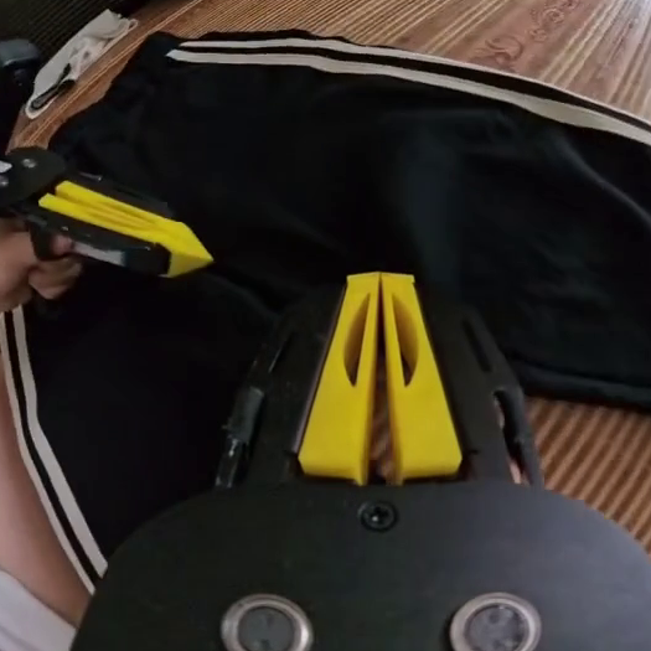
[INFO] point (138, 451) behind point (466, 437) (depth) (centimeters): 15.4
